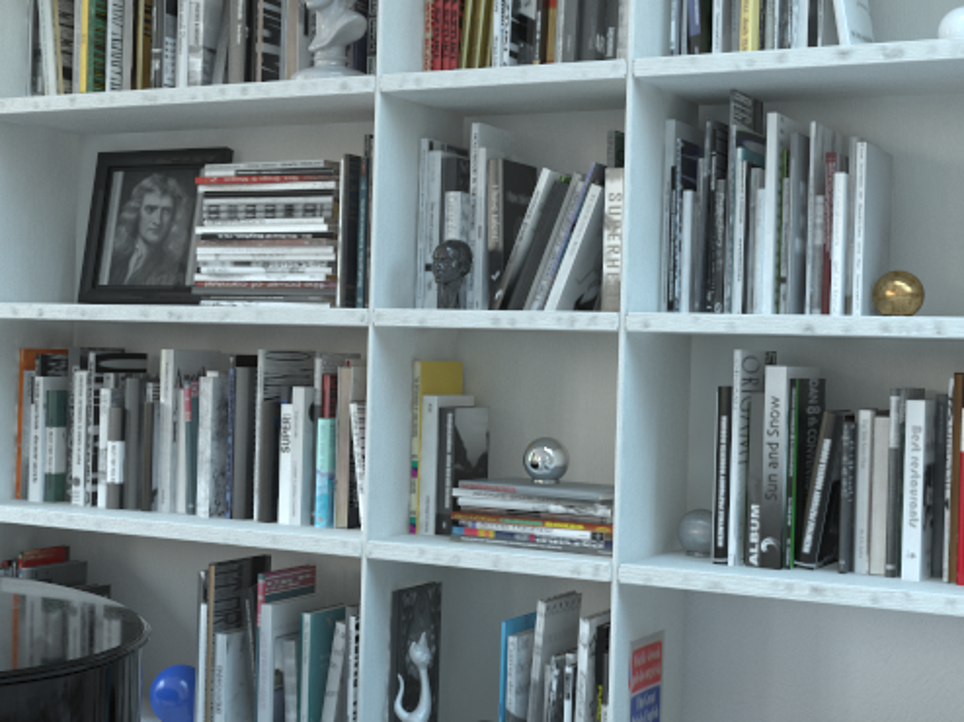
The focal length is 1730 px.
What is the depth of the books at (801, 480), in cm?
257.9
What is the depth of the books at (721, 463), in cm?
261.8
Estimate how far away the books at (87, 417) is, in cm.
328.8
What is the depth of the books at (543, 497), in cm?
273.5
